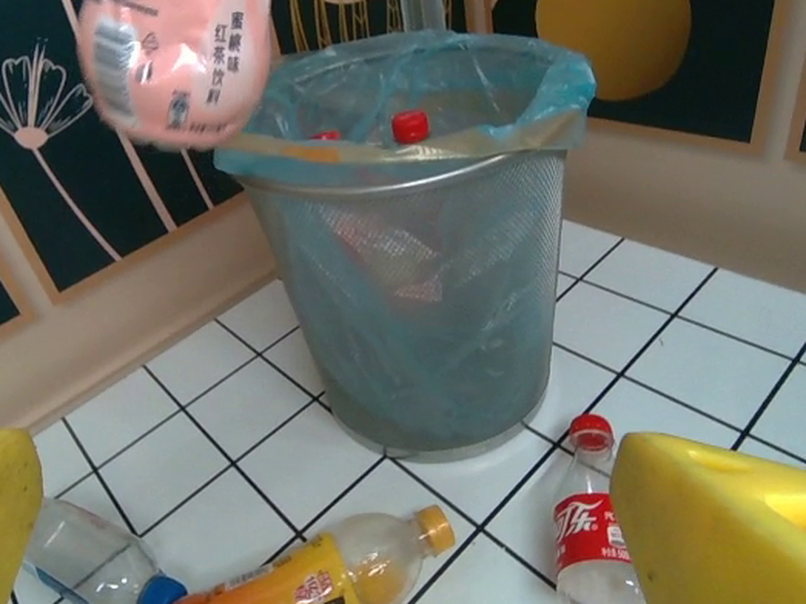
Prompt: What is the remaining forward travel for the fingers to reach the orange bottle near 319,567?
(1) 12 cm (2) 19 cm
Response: 2

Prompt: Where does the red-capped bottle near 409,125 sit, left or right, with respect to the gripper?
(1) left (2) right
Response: 2

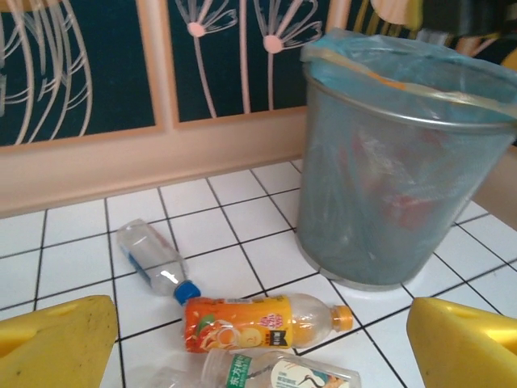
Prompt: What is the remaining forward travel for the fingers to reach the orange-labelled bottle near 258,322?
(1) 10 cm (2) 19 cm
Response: 2

